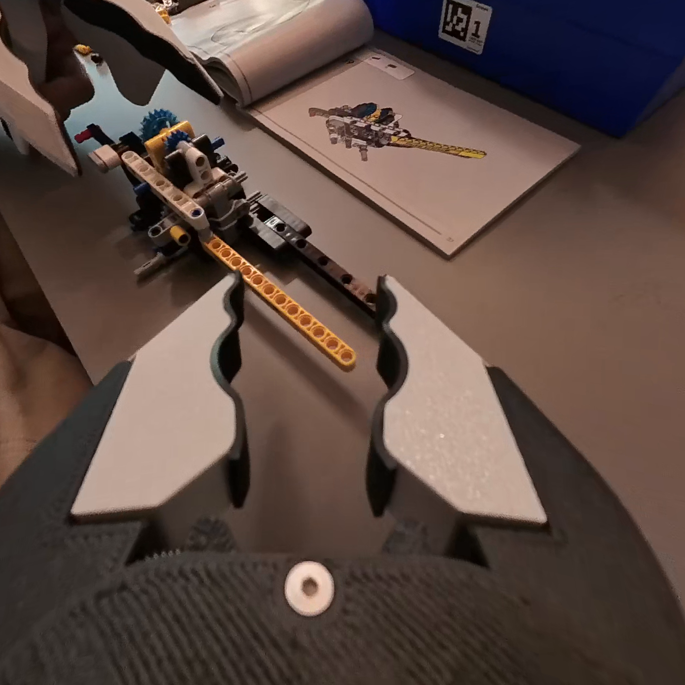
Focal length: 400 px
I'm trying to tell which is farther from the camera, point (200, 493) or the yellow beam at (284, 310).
the yellow beam at (284, 310)
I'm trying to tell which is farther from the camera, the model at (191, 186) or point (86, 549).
the model at (191, 186)
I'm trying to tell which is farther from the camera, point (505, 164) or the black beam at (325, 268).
point (505, 164)
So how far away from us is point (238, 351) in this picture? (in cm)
11.0 cm
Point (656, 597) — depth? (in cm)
5.9 cm
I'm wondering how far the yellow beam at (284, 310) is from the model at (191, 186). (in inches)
3.2 in
